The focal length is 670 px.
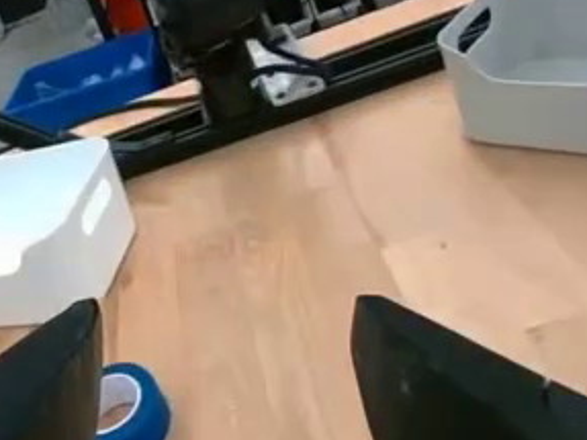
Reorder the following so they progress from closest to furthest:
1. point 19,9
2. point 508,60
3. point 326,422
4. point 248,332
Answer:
1. point 326,422
2. point 248,332
3. point 508,60
4. point 19,9

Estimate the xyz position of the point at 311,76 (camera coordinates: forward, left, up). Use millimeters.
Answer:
(639, -14, 135)

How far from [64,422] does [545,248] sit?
38.8 cm

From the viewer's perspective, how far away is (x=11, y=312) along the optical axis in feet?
1.541

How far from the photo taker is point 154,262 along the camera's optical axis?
509 mm

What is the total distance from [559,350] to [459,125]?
23.4 cm

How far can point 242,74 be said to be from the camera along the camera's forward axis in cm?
61.2

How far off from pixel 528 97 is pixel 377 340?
409mm

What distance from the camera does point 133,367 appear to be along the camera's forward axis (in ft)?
1.266

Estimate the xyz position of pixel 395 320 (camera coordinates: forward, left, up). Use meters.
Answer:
(0.100, -0.014, -0.014)

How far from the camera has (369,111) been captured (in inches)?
23.91

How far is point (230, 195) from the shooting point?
557mm

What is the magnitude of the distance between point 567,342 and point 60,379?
33.8 centimetres

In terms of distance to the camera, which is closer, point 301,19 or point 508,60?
point 508,60

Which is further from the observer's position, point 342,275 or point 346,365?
point 342,275

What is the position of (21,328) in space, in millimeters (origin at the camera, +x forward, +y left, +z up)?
(481, 208, -84)

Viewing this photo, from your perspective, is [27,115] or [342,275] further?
[27,115]

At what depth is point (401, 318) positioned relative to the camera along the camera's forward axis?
10.0cm

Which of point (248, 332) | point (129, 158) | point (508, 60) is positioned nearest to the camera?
point (248, 332)

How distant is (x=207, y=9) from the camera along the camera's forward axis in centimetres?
54.4

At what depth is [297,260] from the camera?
0.470 metres

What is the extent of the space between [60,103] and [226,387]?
191.9 cm

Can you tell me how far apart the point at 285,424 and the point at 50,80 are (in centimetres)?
231.1
